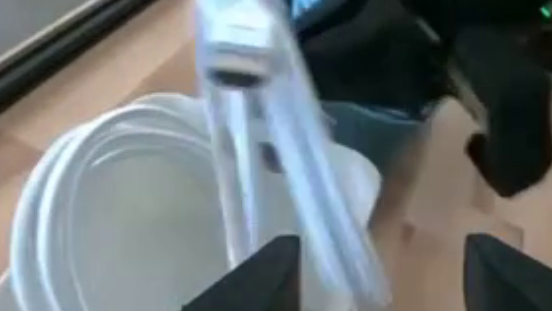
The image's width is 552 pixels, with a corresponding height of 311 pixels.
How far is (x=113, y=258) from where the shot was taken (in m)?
0.36

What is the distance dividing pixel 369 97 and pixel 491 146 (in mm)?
73

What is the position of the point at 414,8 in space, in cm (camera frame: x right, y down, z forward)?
(6.0, -6.3, 26.8)

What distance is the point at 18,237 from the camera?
0.25m

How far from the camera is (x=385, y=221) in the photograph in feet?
1.43

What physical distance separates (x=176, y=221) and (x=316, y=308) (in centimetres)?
9.9

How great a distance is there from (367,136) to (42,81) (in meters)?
0.24

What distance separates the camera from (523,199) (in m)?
0.48

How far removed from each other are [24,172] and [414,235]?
25.3 cm

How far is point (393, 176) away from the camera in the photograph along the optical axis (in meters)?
0.47

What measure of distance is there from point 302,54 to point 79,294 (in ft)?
0.44

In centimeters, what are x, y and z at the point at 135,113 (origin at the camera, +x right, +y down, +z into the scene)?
(-6.5, -2.0, 30.6)

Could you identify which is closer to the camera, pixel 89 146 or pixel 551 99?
pixel 551 99

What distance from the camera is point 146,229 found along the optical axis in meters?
0.38

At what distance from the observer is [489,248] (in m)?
0.10

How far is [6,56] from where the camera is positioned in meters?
0.46

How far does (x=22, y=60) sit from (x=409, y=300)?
0.31m

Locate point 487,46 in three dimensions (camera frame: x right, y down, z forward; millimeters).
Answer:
(77, -40, 226)

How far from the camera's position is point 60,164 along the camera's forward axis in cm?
26.7
